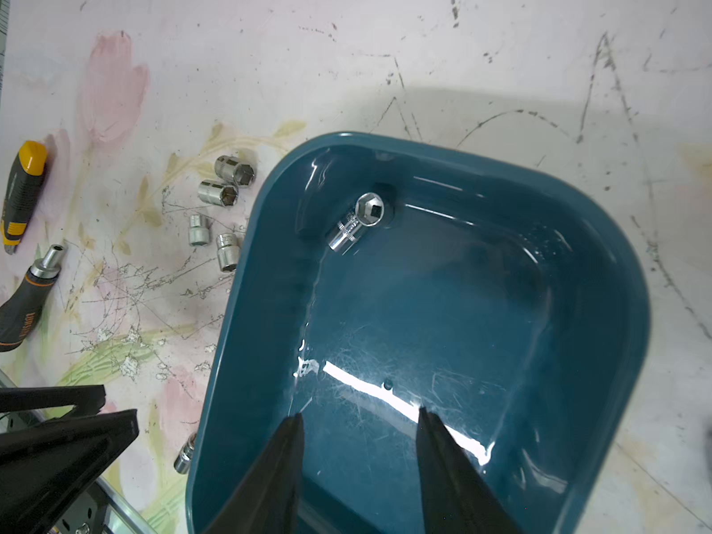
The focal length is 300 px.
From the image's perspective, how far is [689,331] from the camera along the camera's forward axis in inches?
5.49

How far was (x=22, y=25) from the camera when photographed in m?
0.374

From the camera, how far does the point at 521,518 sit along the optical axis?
0.126m

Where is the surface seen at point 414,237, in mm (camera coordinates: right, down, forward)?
(36, -17, 185)

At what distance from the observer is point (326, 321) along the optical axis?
21.0cm

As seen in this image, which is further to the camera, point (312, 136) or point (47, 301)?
point (47, 301)

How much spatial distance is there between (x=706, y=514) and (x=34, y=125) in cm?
66.5

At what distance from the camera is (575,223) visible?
0.339 feet

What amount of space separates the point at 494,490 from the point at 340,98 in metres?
0.241

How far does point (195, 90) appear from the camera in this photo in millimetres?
259

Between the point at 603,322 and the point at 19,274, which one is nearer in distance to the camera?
the point at 603,322

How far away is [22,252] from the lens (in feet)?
1.269

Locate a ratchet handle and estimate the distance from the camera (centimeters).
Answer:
(23,300), 34.3 centimeters

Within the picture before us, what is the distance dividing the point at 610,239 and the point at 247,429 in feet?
0.719

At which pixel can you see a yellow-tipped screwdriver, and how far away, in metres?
(21, 194), 0.351 metres

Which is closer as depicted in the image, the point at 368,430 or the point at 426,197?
the point at 426,197

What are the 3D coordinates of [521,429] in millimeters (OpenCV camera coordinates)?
(87, 79, 159)

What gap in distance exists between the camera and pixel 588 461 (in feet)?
0.329

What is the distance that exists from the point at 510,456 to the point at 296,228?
0.539 ft
